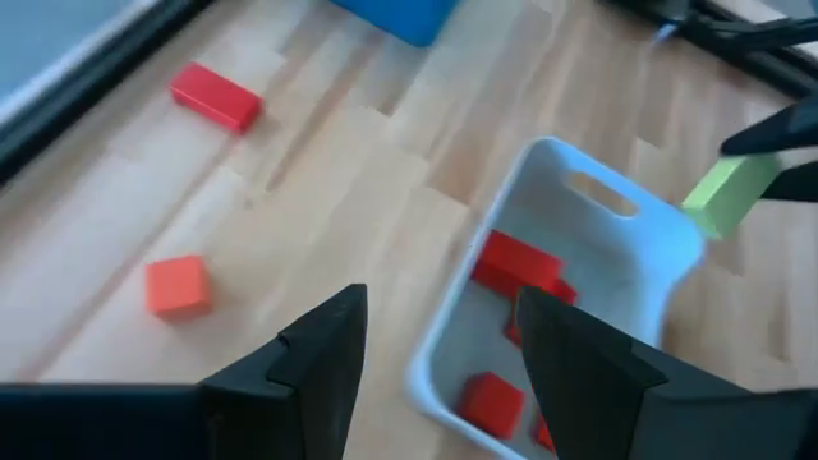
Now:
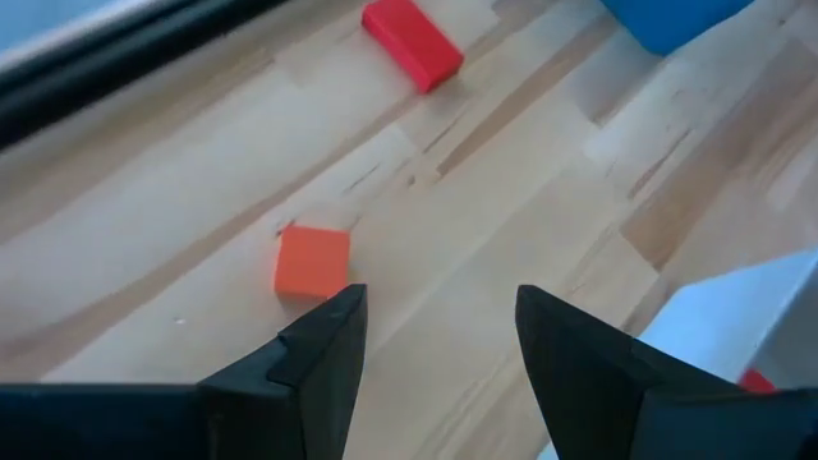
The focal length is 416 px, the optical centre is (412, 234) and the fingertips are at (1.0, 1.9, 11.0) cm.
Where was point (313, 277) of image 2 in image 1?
[180, 293]
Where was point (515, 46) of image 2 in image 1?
[305, 77]
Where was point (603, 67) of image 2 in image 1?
[380, 71]
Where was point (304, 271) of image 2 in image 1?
[171, 291]
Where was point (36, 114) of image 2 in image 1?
out of view
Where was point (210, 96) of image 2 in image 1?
[63, 190]
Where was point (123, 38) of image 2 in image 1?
out of view
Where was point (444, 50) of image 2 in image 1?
[244, 99]
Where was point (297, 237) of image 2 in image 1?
[160, 268]
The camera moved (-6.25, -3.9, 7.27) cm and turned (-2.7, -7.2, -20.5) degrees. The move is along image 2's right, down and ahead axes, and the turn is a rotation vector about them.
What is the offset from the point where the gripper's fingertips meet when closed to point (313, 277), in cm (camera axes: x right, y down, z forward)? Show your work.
In image 1: (180, 293)
Lens distortion: small
Without the rotation = (180, 293) rotated by (2.7, 7.2, 20.5) degrees = (242, 200)
Disparity in y = 200 - 277 = -77 px
Pixels from centre = 200 - 234 = -34 px
Depth = (focal length * move down - pixels from centre * move ahead) / disparity = (416 * (-3.9) - (-34) * 7.27) / (-77) = (-1622.4 - (-247.18)) / (-77) = -1375.22 / (-77) = 17.9 cm
Right of the camera = (x - centre x) * depth / focal length = (313 - 412) * 17.9 / 416 = -4.3 cm
Down from the camera = (y - centre y) * depth / focal length = (277 - 234) * 17.9 / 416 = 1.9 cm
From the fingertips = (right, down, depth) - fingertips = (-4.3, 1.9, 17.9) - (1.0, 1.9, 11.0) = (-5.3, 0.0, 6.9) cm
Would the fingertips close on that exact spot? no
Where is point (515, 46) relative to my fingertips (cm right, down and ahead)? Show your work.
In image 1: (305, 77)
Lens distortion: small
Without the rotation = (305, 77) rotated by (2.7, 7.2, 20.5) degrees = (421, 39)
Disparity in x = 421 - 515 = -94 px
Pixels from centre = 421 - 412 = 9 px
Depth = (focal length * move right - pixels from centre * move ahead) / disparity = (416 * (-6.25) - 9 * 7.27) / (-94) = (-2600 - 65.43) / (-94) = -2665.43 / (-94) = 28.4 cm
Right of the camera = (x - centre x) * depth / focal length = (515 - 412) * 28.4 / 416 = 7.0 cm
Down from the camera = (y - centre y) * depth / focal length = (46 - 234) * 28.4 / 416 = -12.8 cm
From the fingertips = (right, down, depth) - fingertips = (7.0, -12.8, 28.4) - (1.0, 1.9, 11.0) = (6.0, -14.7, 17.4) cm
Would the fingertips close on that exact spot? no
